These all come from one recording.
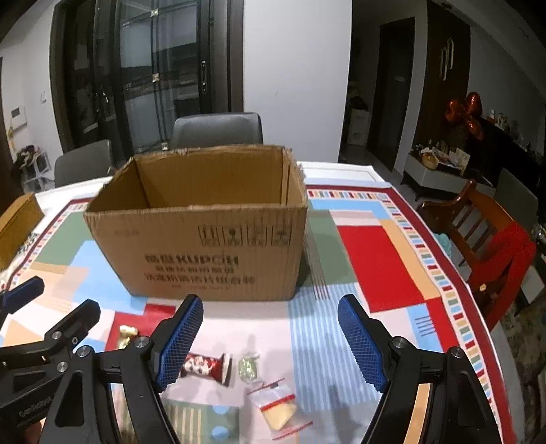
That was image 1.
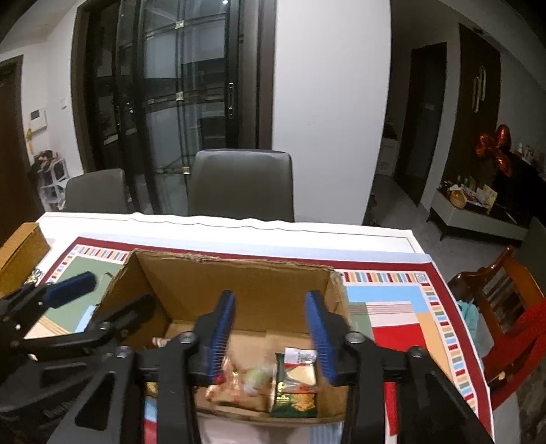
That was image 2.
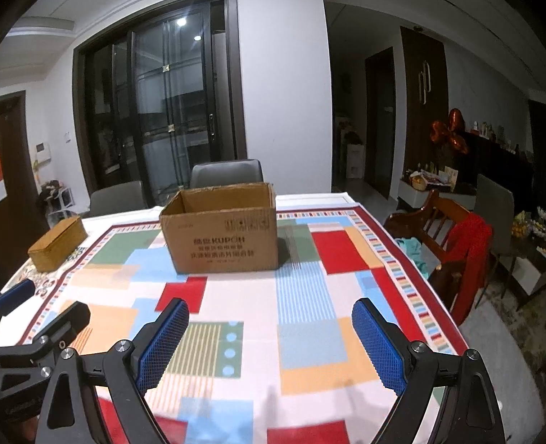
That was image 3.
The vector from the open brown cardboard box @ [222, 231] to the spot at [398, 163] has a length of 264.6 cm.
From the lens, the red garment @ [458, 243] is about 53.4 cm away.
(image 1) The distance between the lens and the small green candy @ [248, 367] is 19.6 cm.
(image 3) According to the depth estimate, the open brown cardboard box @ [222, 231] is 41.3 cm from the camera.
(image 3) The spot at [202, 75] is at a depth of 130.8 cm.
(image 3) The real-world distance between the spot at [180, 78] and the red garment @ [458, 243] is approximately 188.2 cm.
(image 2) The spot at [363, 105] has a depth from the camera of 97.1 cm.
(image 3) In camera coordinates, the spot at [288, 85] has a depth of 126.5 cm.
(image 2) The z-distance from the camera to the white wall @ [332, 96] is 97.0 cm.
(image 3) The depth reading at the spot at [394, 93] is 211.3 cm.
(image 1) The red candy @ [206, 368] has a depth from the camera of 18.2 cm.
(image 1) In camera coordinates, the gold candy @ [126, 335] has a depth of 20.6 cm.
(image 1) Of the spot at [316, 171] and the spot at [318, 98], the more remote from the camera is the spot at [318, 98].
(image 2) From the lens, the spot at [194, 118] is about 120.7 cm away.
